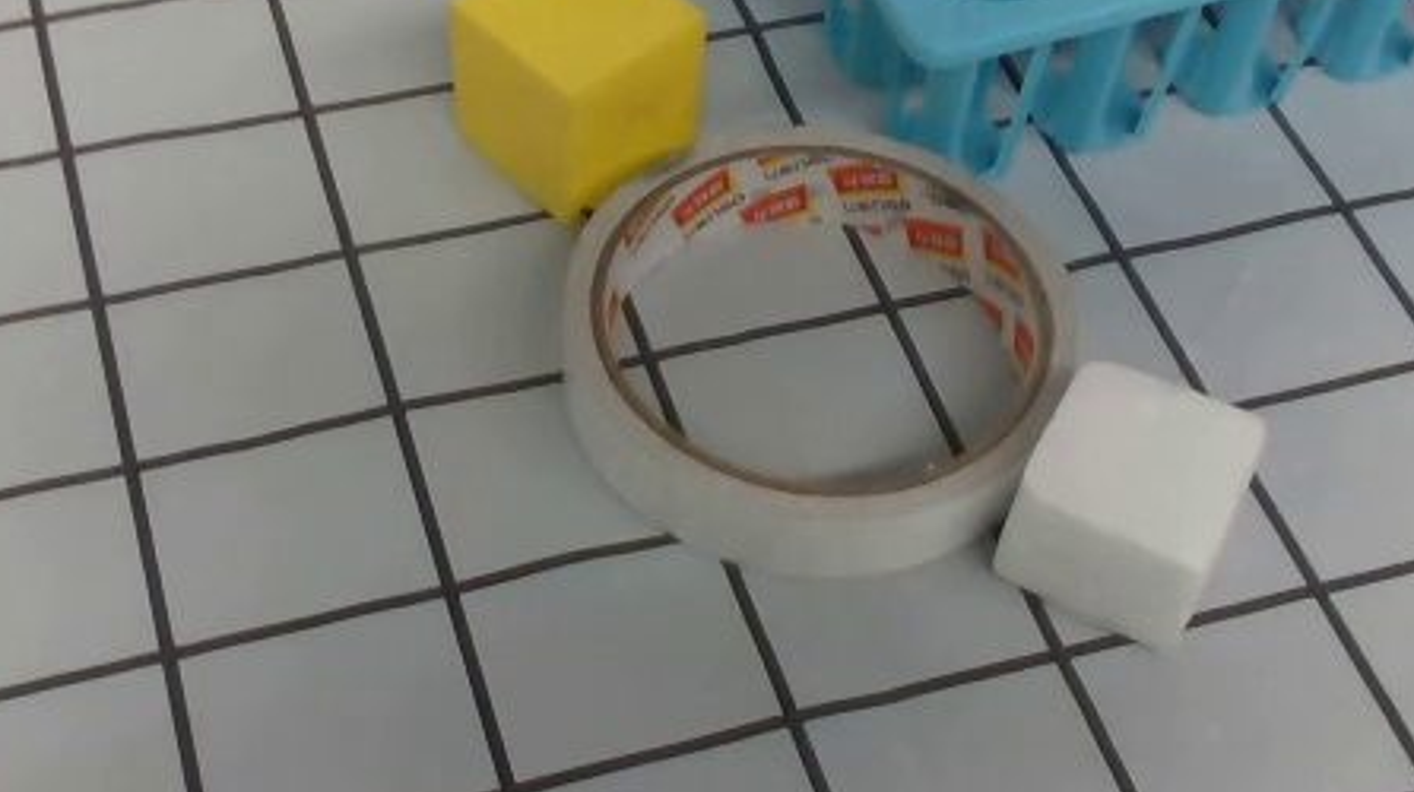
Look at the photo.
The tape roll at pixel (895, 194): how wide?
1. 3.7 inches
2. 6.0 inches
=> 1. 3.7 inches
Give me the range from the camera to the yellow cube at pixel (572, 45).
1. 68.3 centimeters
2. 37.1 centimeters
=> 2. 37.1 centimeters
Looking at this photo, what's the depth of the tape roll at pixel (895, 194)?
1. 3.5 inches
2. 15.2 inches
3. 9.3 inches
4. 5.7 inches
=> 2. 15.2 inches
